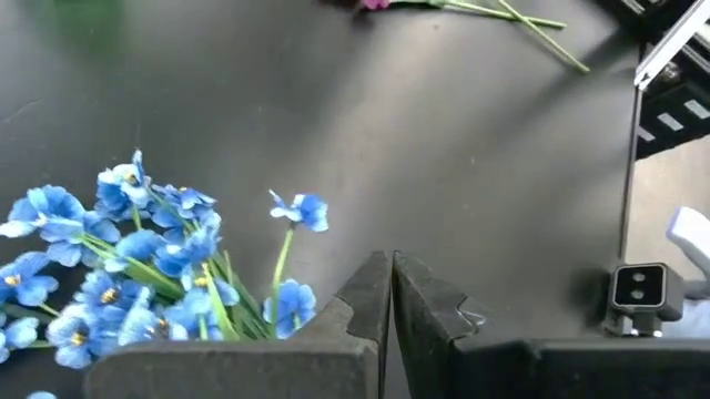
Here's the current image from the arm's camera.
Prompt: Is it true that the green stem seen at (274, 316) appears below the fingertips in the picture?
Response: Yes.

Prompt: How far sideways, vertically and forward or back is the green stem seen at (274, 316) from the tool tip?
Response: Left: 6.3 cm; down: 9.0 cm; forward: 9.2 cm.

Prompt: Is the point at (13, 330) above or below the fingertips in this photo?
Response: Below.

